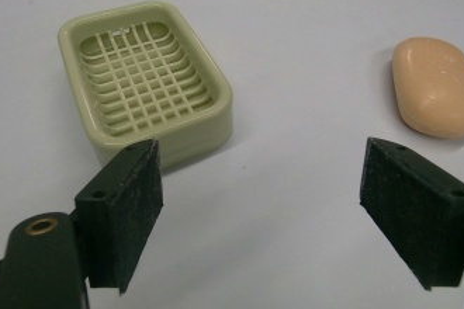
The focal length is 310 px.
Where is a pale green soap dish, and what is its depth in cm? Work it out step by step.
Position in the image: (152, 93)
Edge pixels: (77, 107), (214, 61)
Apparent size = √((214 - 77)² + (107 - 61)²) = 145 px
Real size ≈ 8.2 cm
Distance from the camera = focal length × real size / apparent size = 310 × 8.2 / 145 = 17.5 cm
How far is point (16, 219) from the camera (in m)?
0.16
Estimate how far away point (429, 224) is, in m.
0.07
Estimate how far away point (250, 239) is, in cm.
15.7
